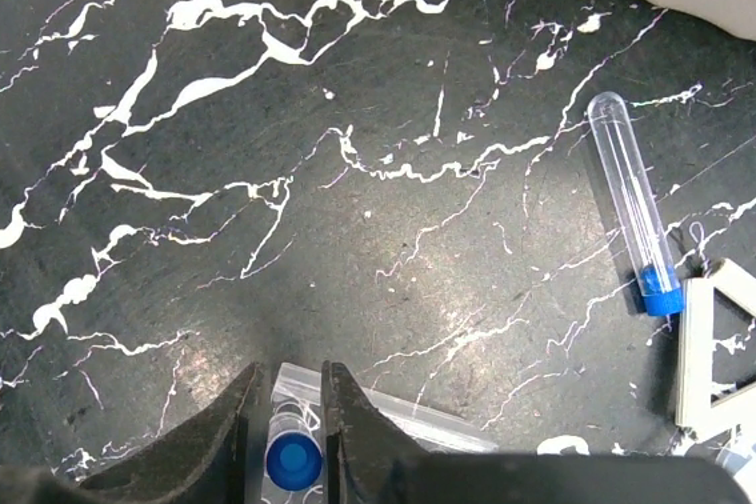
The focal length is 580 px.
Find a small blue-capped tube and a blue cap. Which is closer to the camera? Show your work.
Small blue-capped tube: at (660, 290), depth ≈ 21.0 cm
Blue cap: at (291, 454), depth ≈ 12.8 cm
Comparison: 12.8 < 21.0
Answer: blue cap
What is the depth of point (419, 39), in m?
0.213
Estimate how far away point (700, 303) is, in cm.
21.0
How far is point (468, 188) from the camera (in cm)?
21.6
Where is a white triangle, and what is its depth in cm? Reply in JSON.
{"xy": [708, 419], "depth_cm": 21.4}
